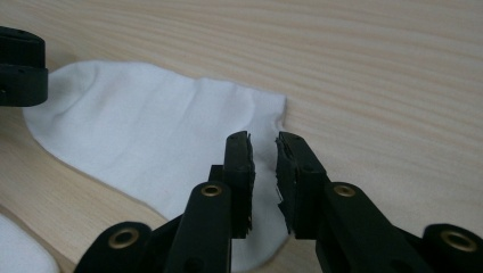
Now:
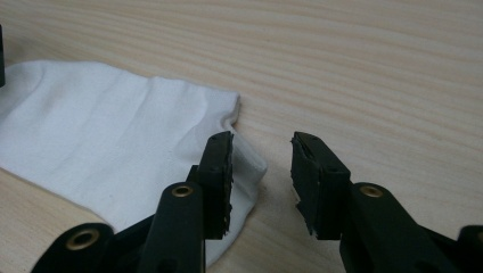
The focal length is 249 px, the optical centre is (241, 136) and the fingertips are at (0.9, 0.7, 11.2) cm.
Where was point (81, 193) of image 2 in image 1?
[137, 188]
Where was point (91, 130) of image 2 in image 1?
[143, 127]
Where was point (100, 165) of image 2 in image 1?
[154, 161]
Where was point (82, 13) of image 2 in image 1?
[126, 14]
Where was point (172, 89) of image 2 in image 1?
[221, 90]
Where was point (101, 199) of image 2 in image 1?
[157, 194]
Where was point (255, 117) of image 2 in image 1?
[301, 119]
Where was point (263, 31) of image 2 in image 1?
[305, 34]
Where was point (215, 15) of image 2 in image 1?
[257, 18]
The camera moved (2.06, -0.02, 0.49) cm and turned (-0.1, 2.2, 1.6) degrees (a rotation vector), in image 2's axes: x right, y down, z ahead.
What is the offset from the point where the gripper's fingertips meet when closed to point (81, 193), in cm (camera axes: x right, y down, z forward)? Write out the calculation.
Match in image 1: (137, 188)
Lens distortion: small
Corrected for the turn = (137, 188) rotated by (0.1, -2.2, -1.6) degrees = (127, 191)
Shift in x = 127 − 81 = 46 px
Pixels from centre = 127 − 241 = -114 px
Depth = (focal length × move right − pixels from centre × move ahead) / shift = (249 × 2.06 − (-114) × 0.49) / 46 = (512.94 − (-55.86)) / 46 = 568.8 / 46 = 12.4 cm
Right of the camera = (x − centre x) × depth / focal length = (81 − 241) × 12.4 / 249 = -8.0 cm
Down from the camera = (y − centre y) × depth / focal length = (193 − 136) × 12.4 / 249 = 2.8 cm
From the fingertips = (right, down, depth) − fingertips = (-8.0, 2.8, 12.4) − (0.9, 0.7, 11.2) = (-8.9, 2.1, 1.2) cm
Is that point where the fingertips would close? no
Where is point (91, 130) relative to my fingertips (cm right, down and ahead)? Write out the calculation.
Match in image 1: (143, 127)
Lens distortion: small
Corrected for the turn = (143, 127) rotated by (0.1, -2.2, -1.6) degrees = (132, 129)
Shift in x = 132 − 91 = 41 px
Pixels from centre = 132 − 241 = -109 px
Depth = (focal length × move right − pixels from centre × move ahead) / shift = (249 × 2.06 − (-109) × 0.49) / 41 = (512.94 − (-53.41)) / 41 = 566.35 / 41 = 13.8 cm
Right of the camera = (x − centre x) × depth / focal length = (91 − 241) × 13.8 / 249 = -8.3 cm
Down from the camera = (y − centre y) × depth / focal length = (130 − 136) × 13.8 / 249 = -0.3 cm
From the fingertips = (right, down, depth) − fingertips = (-8.3, -0.3, 13.8) − (0.9, 0.7, 11.2) = (-9.2, -1.0, 2.6) cm
Is that point where the fingertips would close? no
